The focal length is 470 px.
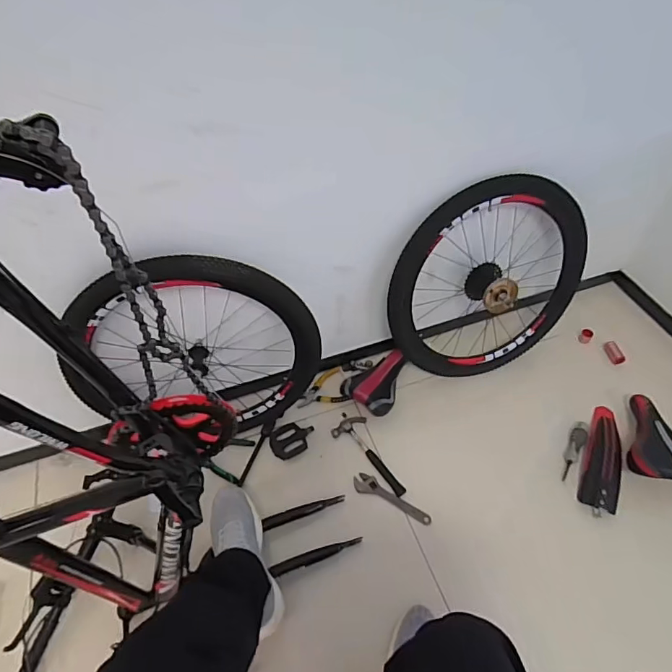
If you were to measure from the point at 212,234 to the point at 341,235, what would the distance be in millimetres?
288

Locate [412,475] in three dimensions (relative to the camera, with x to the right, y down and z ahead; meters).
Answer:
(0.180, 0.330, 1.106)

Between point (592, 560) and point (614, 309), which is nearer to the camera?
point (592, 560)

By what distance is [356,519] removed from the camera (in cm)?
102.6

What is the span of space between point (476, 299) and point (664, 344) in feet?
1.937

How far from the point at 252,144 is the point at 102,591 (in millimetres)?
875

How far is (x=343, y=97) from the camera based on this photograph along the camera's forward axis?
95.7 cm

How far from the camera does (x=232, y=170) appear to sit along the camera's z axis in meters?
0.990

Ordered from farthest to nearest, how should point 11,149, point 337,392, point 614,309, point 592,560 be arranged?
point 614,309
point 337,392
point 592,560
point 11,149

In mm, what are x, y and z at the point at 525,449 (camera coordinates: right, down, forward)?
(463, 276, 1144)

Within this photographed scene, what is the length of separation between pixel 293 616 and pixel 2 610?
58.1 cm

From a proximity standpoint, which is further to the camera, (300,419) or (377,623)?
(300,419)

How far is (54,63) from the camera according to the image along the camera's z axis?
2.565ft

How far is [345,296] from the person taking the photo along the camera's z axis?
44.98 inches

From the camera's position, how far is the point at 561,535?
3.357ft

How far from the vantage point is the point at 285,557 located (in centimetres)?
99.5

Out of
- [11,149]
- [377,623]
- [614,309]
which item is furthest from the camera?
[614,309]

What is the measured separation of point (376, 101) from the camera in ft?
3.189

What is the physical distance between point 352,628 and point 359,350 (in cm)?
64.9

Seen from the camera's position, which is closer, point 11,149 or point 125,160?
point 11,149

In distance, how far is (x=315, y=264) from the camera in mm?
1103

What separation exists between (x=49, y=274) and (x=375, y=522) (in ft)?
2.623

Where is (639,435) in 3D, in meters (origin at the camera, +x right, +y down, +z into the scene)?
(0.700, 0.230, 1.084)
